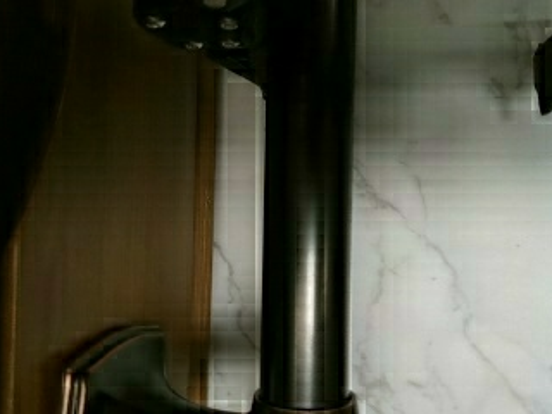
The black bar handle near (304, 225) appears at a camera distance of 11.8 centimetres.
Between pixel (254, 366) and pixel (102, 254), the object deeper in the scene is pixel (254, 366).
Pixel (161, 252) appears at a camera distance of 16.5 centimetres.
Of pixel (119, 188) and pixel (218, 364), the more remote from the camera is pixel (218, 364).
